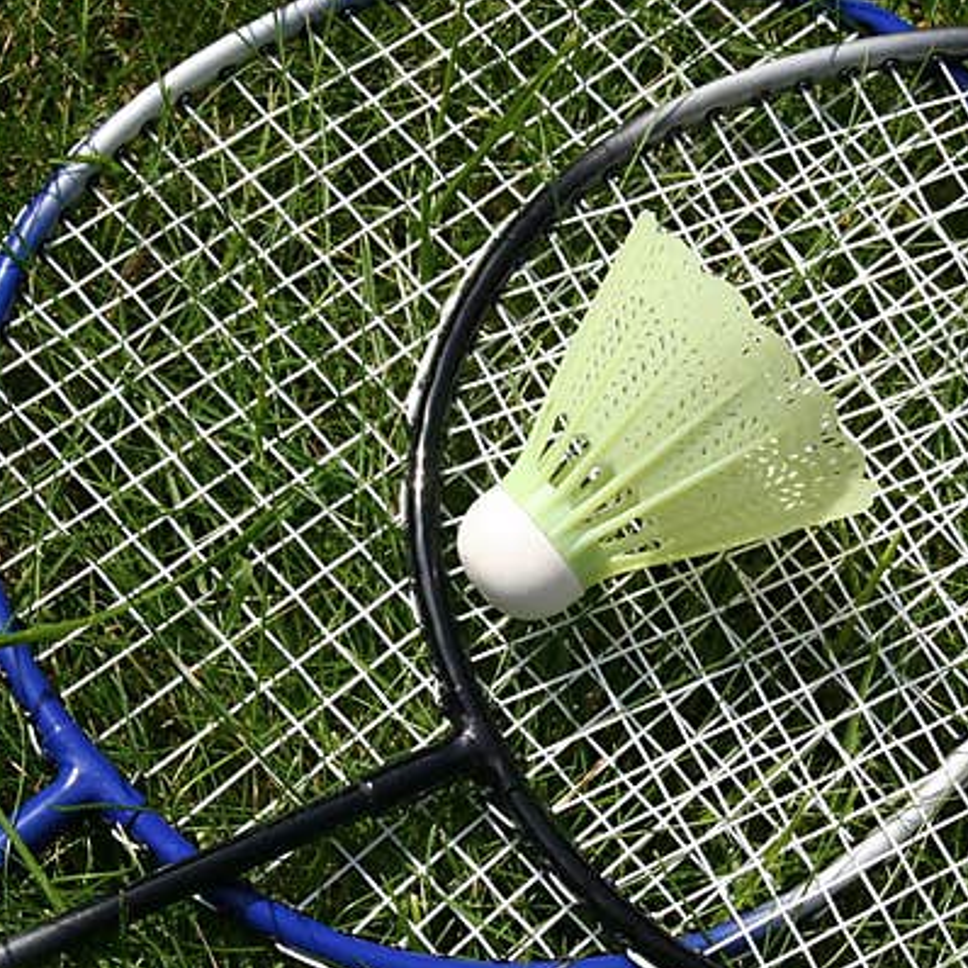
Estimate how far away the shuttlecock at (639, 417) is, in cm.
88.5
